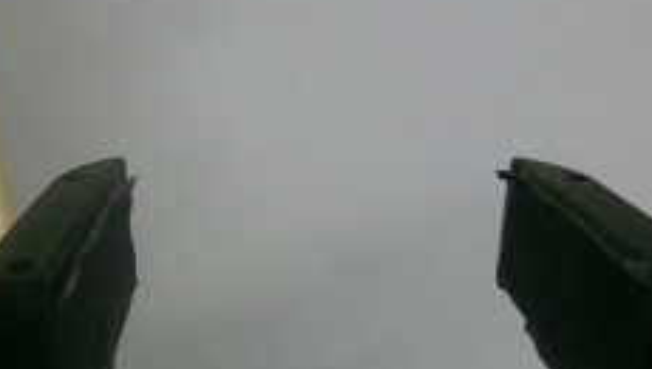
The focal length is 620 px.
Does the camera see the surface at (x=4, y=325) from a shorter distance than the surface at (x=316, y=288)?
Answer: yes
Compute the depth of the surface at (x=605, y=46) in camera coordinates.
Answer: 40.2 cm
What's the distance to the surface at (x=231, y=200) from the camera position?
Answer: 30.5 cm
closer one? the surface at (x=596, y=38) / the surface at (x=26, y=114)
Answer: the surface at (x=26, y=114)
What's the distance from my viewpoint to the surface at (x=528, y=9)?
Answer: 38.2 cm
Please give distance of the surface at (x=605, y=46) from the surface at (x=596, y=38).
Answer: 0.8 cm
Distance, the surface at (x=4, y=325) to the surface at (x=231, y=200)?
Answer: 24.0 cm
